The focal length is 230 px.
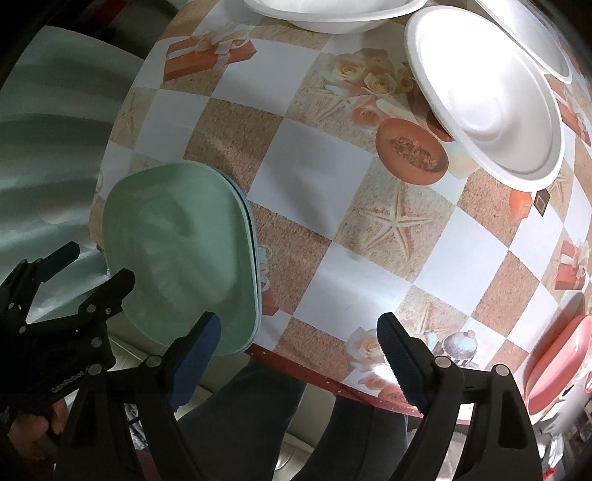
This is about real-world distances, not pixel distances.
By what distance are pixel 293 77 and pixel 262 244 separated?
0.169 metres

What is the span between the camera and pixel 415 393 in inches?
2.66

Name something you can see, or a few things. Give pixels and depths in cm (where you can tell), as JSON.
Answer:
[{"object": "table", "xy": [315, 174], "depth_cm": 19.3}, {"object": "coral rectangular tray", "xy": [555, 363]}]

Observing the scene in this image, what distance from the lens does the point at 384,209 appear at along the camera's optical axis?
188 millimetres

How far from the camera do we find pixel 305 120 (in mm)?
183

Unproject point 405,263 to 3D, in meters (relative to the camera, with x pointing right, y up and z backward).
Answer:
(0.099, -0.010, -0.194)

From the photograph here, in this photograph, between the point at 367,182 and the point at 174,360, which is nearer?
the point at 174,360

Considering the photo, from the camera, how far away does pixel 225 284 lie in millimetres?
218

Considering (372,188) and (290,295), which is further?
(290,295)

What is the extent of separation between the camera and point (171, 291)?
22.4 cm

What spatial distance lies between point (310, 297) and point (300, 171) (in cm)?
11.9

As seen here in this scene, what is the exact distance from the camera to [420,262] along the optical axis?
0.191 m

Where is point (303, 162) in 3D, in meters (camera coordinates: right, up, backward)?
(0.005, 0.079, -0.192)

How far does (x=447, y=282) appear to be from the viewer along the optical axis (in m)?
0.188

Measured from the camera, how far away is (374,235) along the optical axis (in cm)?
19.5

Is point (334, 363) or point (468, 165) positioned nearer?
point (468, 165)

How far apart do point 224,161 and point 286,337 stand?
0.193 metres

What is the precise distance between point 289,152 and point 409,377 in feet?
0.626
